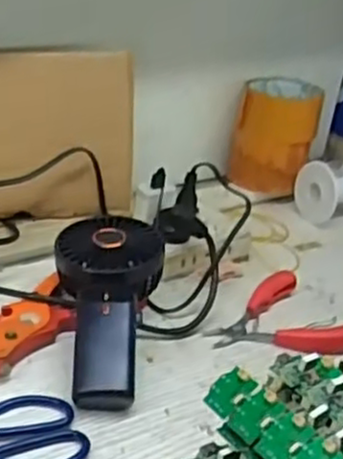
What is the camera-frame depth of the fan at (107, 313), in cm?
56.4
